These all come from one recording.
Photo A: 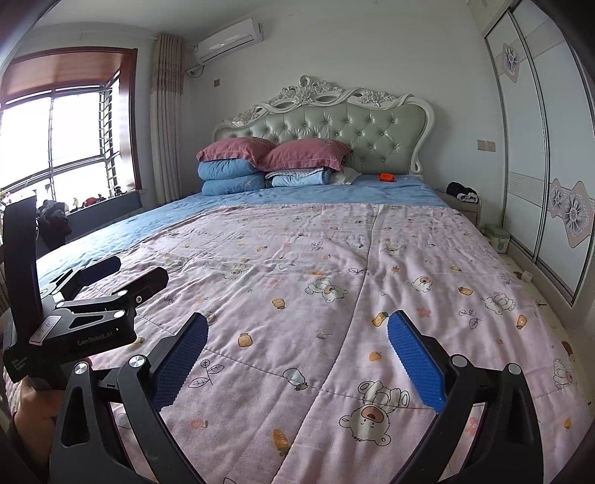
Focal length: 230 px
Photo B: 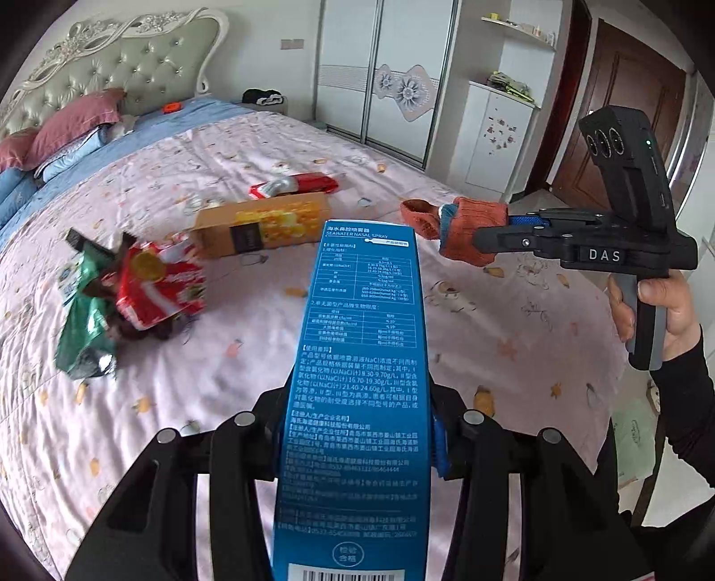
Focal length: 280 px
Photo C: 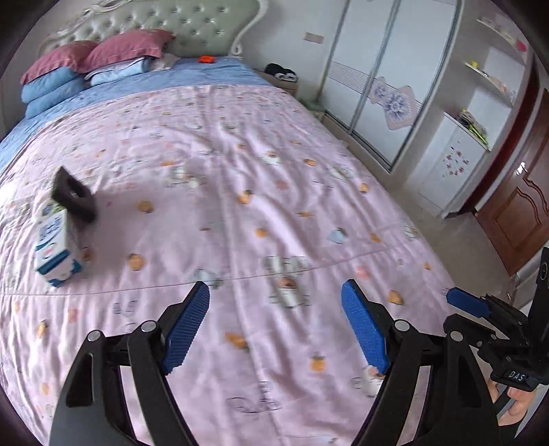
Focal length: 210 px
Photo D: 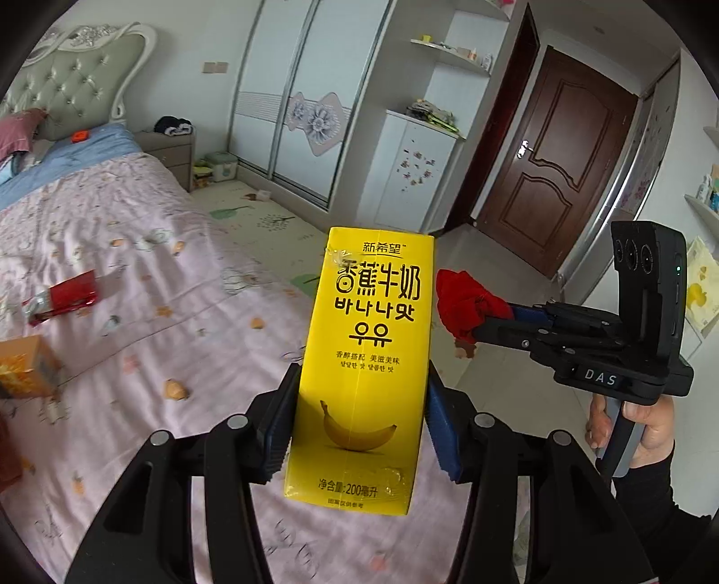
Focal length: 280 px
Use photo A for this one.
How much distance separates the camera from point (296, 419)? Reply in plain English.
5.4 inches from the camera.
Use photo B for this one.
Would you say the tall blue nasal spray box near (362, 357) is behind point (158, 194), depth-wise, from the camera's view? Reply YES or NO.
NO
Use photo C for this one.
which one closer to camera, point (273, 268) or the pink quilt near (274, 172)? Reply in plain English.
Point (273, 268), by the look of it.
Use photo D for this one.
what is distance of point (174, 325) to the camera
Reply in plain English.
Around 7.9 inches.
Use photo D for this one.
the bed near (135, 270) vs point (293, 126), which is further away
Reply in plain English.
Point (293, 126) is more distant.
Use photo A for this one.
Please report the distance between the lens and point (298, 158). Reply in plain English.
58.2 inches, roughly.
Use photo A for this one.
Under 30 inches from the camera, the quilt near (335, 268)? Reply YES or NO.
YES
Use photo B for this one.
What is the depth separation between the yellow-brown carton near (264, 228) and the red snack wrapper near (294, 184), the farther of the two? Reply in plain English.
2.6 inches behind.
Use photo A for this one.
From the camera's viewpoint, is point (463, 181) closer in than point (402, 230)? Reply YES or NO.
NO
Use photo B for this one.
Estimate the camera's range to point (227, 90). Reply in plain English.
53.9 inches or so.
